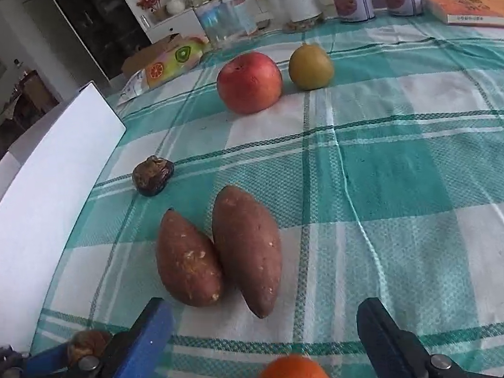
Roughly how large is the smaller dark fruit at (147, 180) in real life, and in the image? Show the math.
Real size ~ 4.0 cm
Edge pixels: (139, 193), (162, 158)
Size in pixels = sqrt((162 - 139)**2 + (193 - 158)**2) = 42 px
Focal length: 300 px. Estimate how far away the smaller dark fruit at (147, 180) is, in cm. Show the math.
Depth = focal length * real size / size in pixels = 300 * 4.0 / 42 = 28.6 cm
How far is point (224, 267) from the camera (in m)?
0.17
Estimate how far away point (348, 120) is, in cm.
23.8
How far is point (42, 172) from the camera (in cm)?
26.7
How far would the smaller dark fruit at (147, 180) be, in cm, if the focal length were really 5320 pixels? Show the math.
Depth = focal length * real size / size in pixels = 5320 * 4.0 / 42 = 506.7 cm
